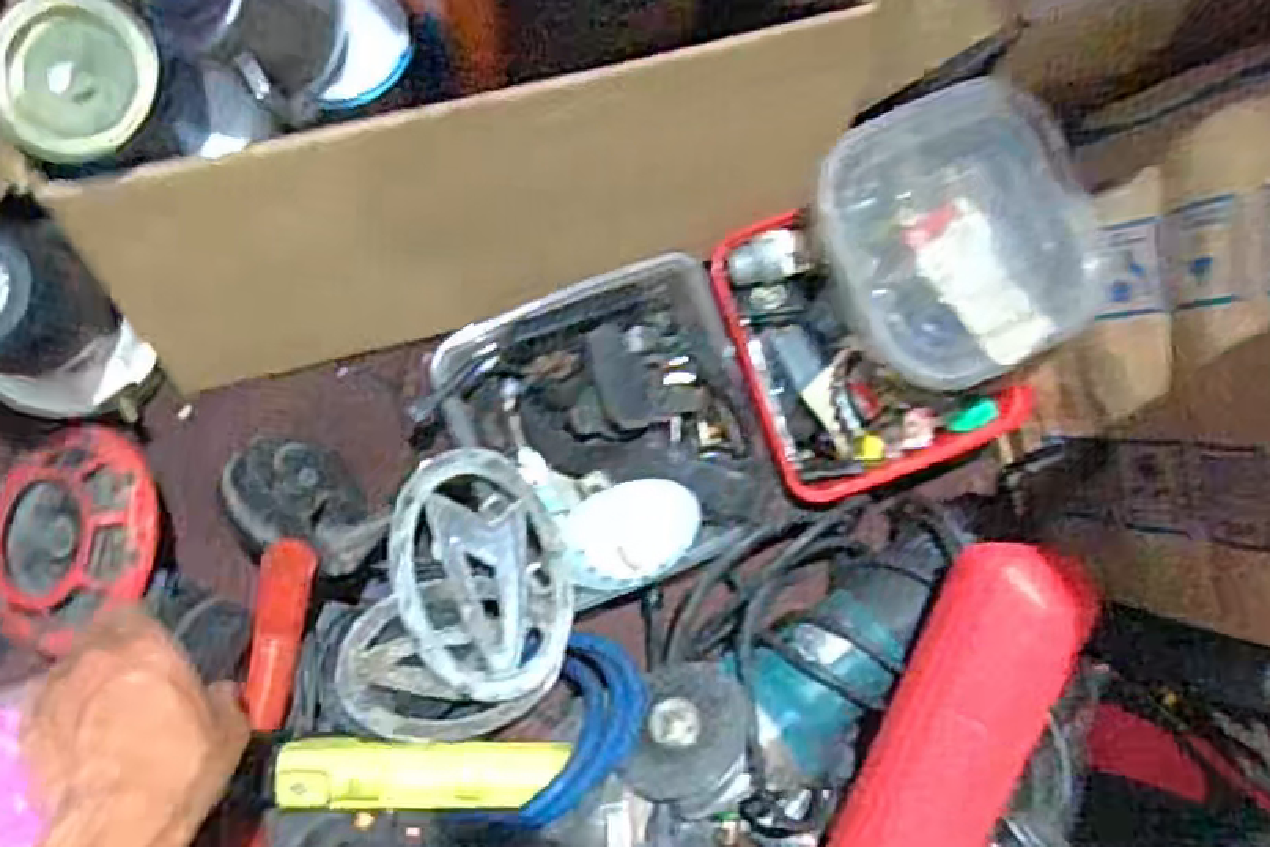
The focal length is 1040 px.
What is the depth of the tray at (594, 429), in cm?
59.5
